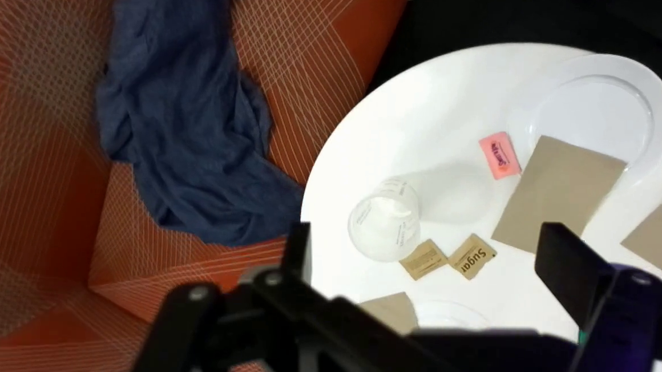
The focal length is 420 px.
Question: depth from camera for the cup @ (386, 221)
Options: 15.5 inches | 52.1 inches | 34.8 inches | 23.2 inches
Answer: 23.2 inches

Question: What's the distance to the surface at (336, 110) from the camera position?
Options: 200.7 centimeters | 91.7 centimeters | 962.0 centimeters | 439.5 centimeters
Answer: 91.7 centimeters

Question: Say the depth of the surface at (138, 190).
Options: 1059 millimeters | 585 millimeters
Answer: 1059 millimeters

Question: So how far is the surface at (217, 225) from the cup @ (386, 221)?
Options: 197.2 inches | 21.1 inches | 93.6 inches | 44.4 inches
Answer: 21.1 inches

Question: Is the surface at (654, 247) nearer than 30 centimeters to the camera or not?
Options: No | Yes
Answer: No

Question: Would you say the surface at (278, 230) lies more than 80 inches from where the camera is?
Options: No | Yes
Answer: No

